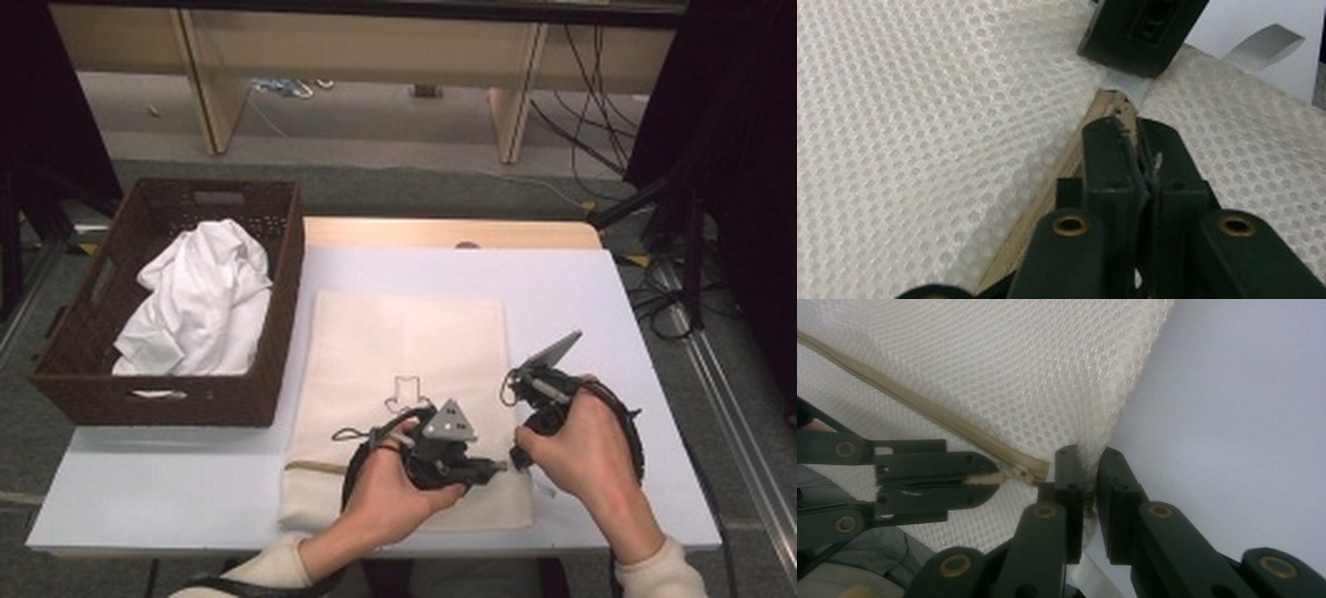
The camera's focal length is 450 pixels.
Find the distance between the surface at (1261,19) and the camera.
23.8 centimeters
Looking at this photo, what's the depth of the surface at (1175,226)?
7.6 centimeters
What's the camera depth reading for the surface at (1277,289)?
5.6 centimeters
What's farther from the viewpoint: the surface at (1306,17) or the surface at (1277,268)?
the surface at (1306,17)
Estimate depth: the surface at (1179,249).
7.7 centimeters
